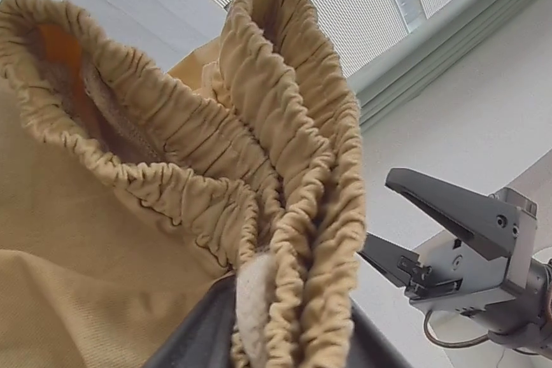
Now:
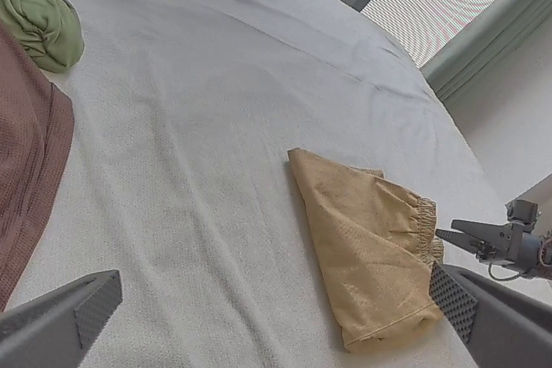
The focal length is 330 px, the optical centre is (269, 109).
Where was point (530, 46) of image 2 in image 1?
[416, 105]
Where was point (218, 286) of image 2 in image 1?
out of view
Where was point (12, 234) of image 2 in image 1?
out of view
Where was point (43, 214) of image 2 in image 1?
out of view
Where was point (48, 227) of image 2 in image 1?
out of view
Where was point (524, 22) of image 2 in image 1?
[413, 79]
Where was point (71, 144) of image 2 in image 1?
out of view
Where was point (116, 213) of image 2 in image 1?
out of view
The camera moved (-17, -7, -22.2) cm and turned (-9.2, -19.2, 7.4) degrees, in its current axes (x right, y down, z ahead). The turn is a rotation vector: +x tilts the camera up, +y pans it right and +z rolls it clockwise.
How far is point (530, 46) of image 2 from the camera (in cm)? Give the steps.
Same point in image 1: (416, 105)
Lens distortion: too large to triangulate
Depth ≈ 174.3 cm
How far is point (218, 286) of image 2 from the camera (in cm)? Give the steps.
Same point in image 1: out of view, so can't triangulate
Depth ≈ 27.8 cm
